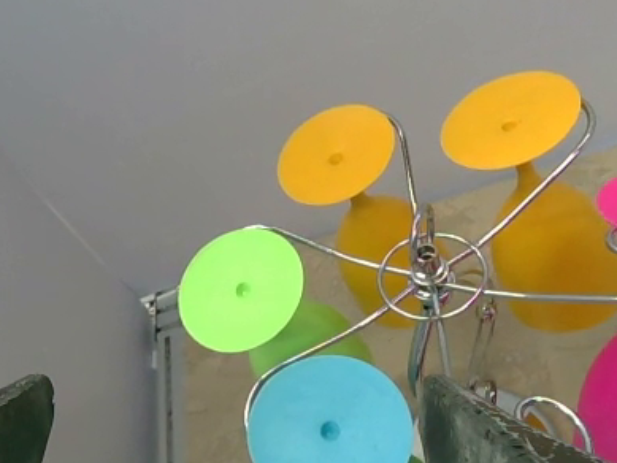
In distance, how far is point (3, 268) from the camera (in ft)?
1.880

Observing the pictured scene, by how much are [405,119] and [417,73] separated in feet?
0.183

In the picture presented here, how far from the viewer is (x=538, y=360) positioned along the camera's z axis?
24.16 inches

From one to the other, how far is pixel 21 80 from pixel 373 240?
15.44 inches

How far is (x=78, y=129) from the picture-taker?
63.8cm

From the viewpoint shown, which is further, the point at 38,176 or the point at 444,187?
the point at 444,187

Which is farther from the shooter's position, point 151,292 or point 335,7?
point 151,292

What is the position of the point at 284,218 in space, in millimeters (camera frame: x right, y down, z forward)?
(-31, -16, 777)

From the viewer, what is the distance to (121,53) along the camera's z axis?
58.8cm

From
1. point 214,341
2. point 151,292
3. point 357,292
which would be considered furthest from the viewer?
point 151,292

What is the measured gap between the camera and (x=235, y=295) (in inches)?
13.45

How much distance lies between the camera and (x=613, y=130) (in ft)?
2.450

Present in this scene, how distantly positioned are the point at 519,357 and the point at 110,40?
50.1 centimetres

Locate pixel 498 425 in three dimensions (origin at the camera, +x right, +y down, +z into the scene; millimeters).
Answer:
(33, 34, 108)

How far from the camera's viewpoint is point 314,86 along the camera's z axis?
2.133 ft

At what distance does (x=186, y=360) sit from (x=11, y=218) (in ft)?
0.870

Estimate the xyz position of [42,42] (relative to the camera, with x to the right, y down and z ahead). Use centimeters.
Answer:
(-24.5, -17.3, 56.4)

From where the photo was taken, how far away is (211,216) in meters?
0.756

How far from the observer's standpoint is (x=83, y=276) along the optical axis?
0.714 m

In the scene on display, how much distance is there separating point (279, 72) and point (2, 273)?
335mm

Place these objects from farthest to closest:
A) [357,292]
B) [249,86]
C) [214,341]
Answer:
[249,86] → [357,292] → [214,341]

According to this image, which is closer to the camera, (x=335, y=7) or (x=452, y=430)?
(x=452, y=430)

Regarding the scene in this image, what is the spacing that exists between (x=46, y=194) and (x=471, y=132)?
0.510m
